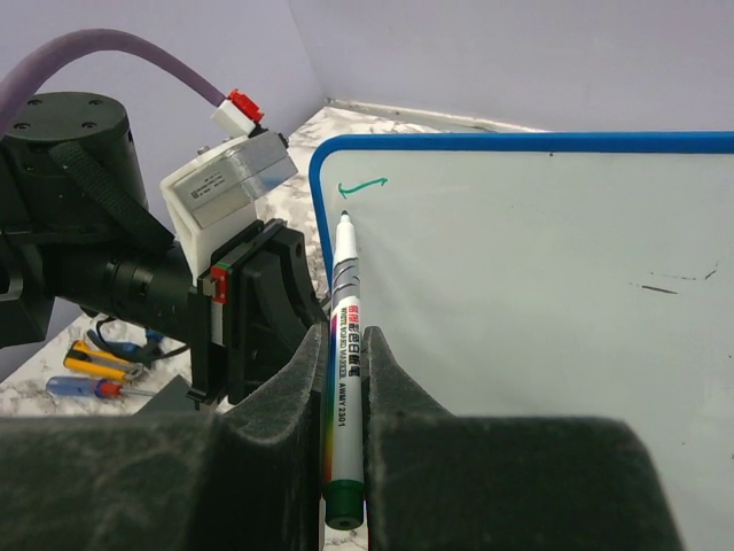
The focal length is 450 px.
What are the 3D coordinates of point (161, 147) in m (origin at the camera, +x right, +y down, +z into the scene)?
(-0.327, -0.205, 0.697)

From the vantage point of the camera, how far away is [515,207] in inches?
6.89

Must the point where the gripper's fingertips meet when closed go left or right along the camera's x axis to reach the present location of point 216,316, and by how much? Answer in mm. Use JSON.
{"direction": "left", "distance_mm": 72}

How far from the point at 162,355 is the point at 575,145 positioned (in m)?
0.528

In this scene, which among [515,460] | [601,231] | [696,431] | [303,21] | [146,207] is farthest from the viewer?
[303,21]

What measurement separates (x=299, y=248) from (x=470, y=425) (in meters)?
0.227

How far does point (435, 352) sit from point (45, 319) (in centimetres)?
21.6

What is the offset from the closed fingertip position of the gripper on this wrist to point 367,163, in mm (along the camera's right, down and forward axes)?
(5, -69, 43)

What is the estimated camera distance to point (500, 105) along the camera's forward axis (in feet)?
2.102

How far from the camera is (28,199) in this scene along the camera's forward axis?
0.211 metres

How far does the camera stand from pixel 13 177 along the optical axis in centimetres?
20.3

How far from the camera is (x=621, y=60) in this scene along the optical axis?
1.608 ft

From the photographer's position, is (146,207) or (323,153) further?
(146,207)

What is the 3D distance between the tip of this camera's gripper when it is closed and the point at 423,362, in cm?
9.6

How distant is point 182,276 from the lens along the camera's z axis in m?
0.241

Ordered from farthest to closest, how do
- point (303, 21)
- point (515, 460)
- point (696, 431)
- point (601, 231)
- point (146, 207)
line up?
point (303, 21)
point (146, 207)
point (696, 431)
point (601, 231)
point (515, 460)

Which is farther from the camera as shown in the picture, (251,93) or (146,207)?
(251,93)

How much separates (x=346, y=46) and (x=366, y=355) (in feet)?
2.492

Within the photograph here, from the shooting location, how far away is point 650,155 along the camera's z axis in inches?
5.76

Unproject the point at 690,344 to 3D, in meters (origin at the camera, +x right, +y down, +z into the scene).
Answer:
(0.122, 0.025, 0.169)

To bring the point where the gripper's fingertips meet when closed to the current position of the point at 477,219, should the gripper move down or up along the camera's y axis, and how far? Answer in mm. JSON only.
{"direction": "up", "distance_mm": 44}

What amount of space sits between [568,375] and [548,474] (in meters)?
0.188

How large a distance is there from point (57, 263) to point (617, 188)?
0.277 meters

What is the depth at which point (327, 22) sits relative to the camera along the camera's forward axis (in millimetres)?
741

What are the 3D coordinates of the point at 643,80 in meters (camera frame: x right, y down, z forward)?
(0.302, -0.219, 0.491)

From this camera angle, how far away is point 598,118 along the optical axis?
559 mm

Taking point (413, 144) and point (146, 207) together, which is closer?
point (413, 144)
